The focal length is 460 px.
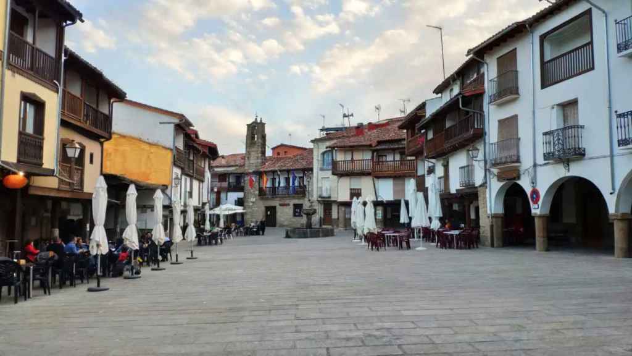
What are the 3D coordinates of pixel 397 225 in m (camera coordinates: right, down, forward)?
(9.04, 5.22, 50.84)

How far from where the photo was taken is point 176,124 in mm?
35062

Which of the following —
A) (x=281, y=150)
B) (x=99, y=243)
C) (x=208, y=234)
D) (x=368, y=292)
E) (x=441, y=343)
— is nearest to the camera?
(x=441, y=343)

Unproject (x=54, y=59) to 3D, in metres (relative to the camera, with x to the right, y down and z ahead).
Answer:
(-9.68, -4.38, 17.05)

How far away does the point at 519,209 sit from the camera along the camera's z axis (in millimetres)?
28188

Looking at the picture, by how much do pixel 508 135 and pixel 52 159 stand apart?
19647mm

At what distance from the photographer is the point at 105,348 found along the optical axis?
6.15 meters

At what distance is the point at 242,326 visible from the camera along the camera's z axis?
7.16 metres

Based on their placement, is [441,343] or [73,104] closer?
[441,343]

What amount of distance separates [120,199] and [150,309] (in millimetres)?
20241

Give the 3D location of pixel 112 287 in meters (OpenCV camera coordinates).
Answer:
(-5.27, 2.82, 11.91)

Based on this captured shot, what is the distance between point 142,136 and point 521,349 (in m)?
34.0

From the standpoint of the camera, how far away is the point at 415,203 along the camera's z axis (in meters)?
25.1

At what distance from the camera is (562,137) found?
59.7 feet

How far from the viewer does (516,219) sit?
27.2 metres

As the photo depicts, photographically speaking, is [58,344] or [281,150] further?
[281,150]

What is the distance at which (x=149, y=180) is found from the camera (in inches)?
1257

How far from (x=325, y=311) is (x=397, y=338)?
202cm

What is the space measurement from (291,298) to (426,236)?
21.3 meters

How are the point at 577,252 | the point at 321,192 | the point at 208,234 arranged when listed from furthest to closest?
1. the point at 321,192
2. the point at 208,234
3. the point at 577,252

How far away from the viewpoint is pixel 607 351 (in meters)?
5.62

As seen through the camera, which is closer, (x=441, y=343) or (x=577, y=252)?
(x=441, y=343)

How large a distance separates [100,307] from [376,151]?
43757 millimetres
